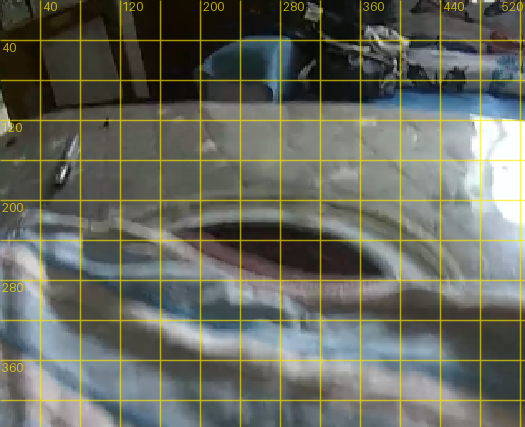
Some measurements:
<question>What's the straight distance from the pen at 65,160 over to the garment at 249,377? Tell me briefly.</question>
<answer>Straight line: 0.39 metres.</answer>
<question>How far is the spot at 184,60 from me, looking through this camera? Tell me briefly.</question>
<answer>Around 2.74 metres.</answer>
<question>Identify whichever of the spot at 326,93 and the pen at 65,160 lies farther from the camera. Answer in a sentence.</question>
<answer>It would be the spot at 326,93.</answer>
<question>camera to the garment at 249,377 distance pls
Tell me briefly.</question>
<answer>Approximately 0.24 metres.</answer>
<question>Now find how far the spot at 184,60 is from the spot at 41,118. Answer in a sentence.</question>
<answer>I get 2.06 metres.</answer>
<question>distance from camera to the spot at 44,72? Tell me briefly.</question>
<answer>Around 3.07 metres.</answer>
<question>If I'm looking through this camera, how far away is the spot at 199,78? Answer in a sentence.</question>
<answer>The spot at 199,78 sits about 1.52 metres away.</answer>
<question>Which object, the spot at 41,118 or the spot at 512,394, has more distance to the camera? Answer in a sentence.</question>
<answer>My answer is the spot at 41,118.</answer>
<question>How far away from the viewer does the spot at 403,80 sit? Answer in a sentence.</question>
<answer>That's 1.58 metres.</answer>
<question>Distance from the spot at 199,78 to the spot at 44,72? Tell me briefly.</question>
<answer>About 2.01 metres.</answer>
